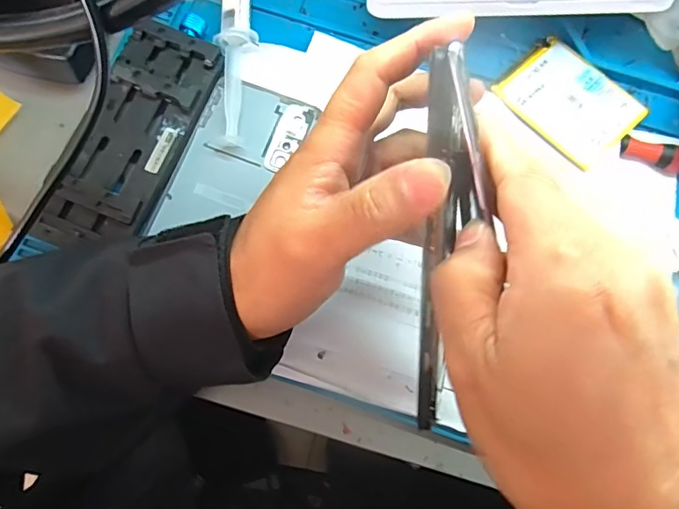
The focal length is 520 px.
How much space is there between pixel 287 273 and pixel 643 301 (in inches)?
4.46

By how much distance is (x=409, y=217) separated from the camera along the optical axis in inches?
7.05

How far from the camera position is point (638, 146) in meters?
0.33

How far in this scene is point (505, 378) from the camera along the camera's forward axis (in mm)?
157

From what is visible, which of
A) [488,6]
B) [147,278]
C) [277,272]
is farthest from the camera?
[488,6]

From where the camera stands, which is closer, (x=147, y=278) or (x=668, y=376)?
(x=668, y=376)

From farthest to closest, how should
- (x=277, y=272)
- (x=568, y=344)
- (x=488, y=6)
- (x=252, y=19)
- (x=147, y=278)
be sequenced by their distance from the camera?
(x=252, y=19) → (x=488, y=6) → (x=147, y=278) → (x=277, y=272) → (x=568, y=344)

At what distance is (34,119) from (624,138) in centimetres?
37.8

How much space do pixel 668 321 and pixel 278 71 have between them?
0.860 ft

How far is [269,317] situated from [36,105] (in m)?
0.24

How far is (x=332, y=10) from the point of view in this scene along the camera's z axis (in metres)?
0.35

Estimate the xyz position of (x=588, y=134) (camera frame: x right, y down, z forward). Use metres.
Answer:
(0.158, -0.078, 0.331)

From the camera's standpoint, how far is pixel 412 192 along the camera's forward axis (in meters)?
0.18

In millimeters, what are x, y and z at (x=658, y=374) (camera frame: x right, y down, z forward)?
(90, 33, 154)

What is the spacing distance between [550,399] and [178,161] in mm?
251

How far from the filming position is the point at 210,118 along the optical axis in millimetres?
328

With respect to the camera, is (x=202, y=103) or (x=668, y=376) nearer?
(x=668, y=376)

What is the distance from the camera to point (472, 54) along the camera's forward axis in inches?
13.88

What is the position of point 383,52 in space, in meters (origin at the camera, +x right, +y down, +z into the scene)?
(0.017, -0.081, 0.200)

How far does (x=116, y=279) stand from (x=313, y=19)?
0.752 feet

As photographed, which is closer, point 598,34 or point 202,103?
point 202,103

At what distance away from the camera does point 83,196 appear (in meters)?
0.30

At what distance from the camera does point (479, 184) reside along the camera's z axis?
189 mm
